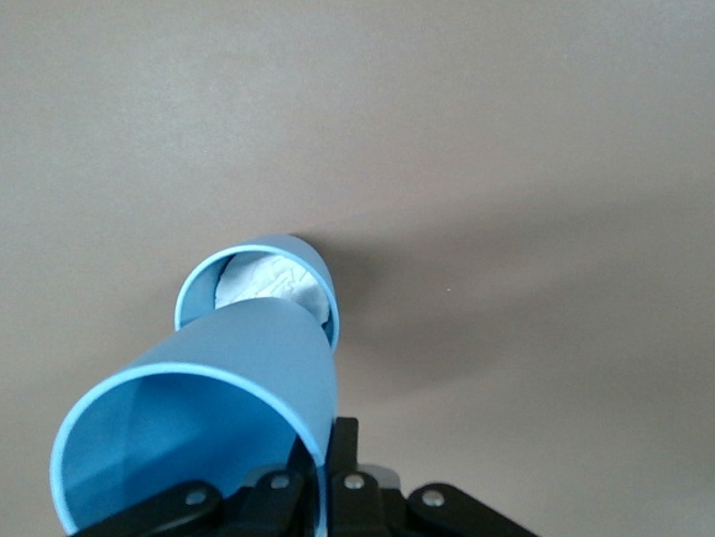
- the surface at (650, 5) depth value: 0.299 m
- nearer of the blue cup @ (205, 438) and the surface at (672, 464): the blue cup @ (205, 438)
